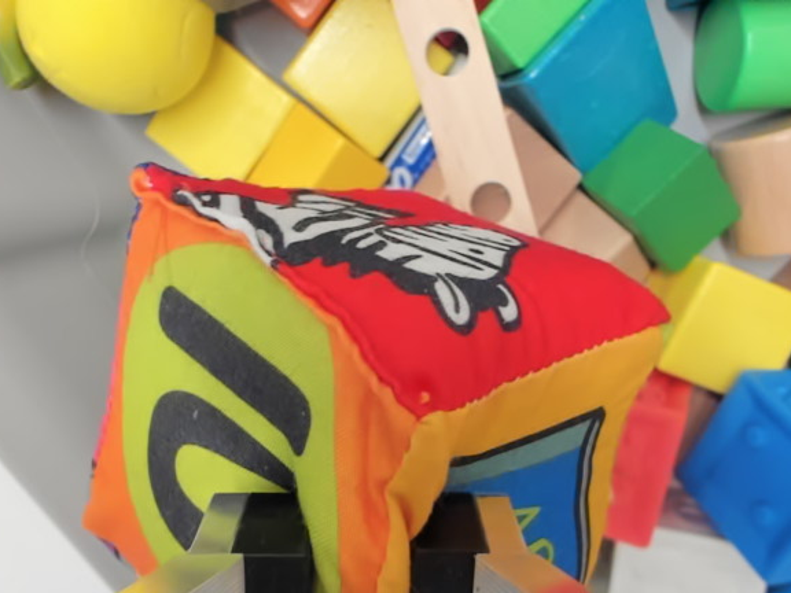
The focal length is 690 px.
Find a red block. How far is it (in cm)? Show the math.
Pixel: (650, 439)
Edge pixels: (623, 540), (668, 376)
Apparent span = sqrt((668 - 623)**2 + (540 - 376)**2) = 170 px
Physical span ~ 6.5 cm
Depth = focal length * physical span / apparent span = 690 * 6.5 / 170 = 26.4 cm
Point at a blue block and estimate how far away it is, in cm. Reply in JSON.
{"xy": [599, 81], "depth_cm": 23.8}
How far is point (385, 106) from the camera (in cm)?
25.6
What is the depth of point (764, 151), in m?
0.253
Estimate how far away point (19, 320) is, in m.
0.246
